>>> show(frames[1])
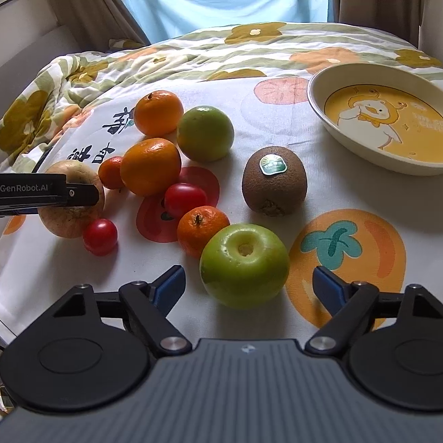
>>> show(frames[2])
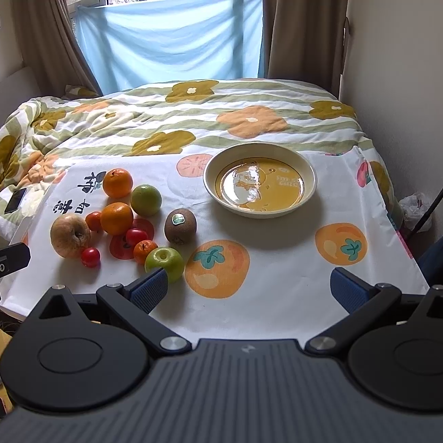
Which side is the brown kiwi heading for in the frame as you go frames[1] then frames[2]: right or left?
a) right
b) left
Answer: b)
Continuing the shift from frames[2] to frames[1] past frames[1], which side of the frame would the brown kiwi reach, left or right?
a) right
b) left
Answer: a)
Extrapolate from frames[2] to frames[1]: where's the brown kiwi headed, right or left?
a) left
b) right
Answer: b)
